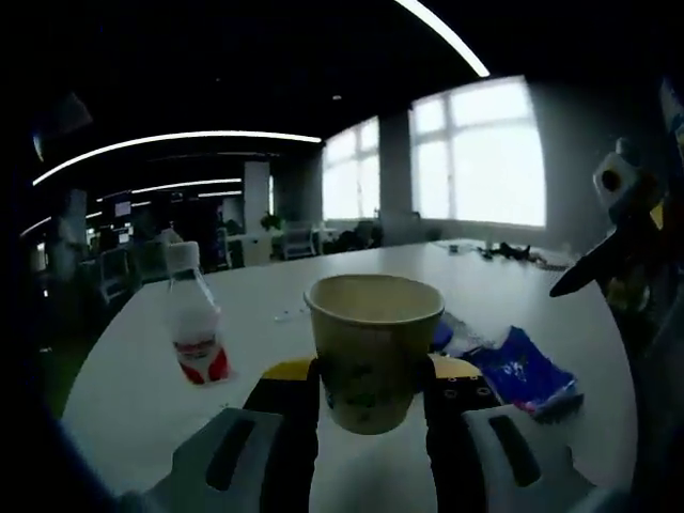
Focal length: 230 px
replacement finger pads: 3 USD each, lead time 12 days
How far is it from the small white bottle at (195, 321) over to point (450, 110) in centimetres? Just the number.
306.9
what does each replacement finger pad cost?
3 USD
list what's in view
A cup held in a gripper, a bottle, a blue wrapper, a white table, windows, ceiling lights and another gripper off to the right.
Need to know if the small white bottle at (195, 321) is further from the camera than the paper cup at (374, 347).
yep
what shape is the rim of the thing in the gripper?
round
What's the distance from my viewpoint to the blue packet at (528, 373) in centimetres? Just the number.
19.2
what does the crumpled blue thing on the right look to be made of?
It looks like thin, shiny plastic packaging.
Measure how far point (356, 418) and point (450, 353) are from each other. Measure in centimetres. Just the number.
20.2
